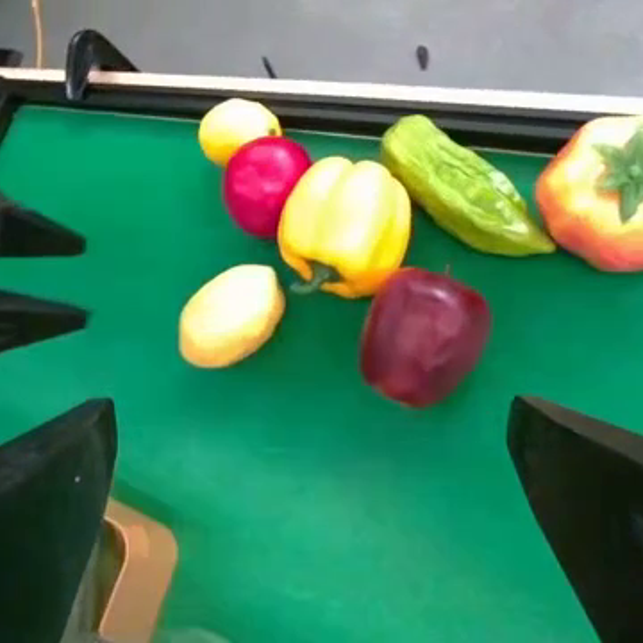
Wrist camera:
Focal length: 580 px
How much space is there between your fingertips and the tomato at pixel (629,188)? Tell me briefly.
The straight-line distance between the gripper tips and the tomato at pixel (629,188) is 0.26 metres.

